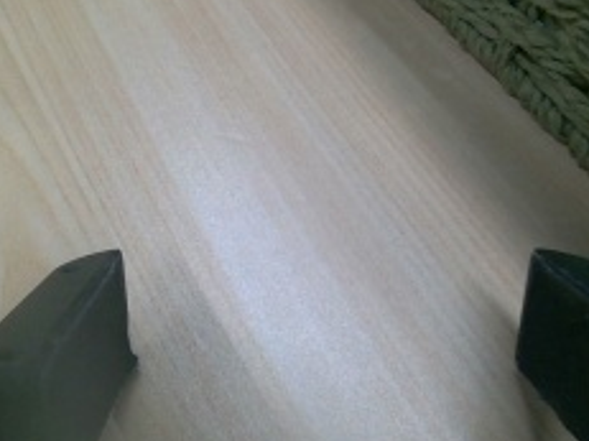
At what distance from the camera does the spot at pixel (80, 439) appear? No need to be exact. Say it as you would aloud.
seventy millimetres
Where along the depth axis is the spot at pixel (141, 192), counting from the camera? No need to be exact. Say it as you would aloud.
one hundred twenty-three millimetres
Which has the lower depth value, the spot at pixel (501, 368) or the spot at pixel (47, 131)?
the spot at pixel (501, 368)
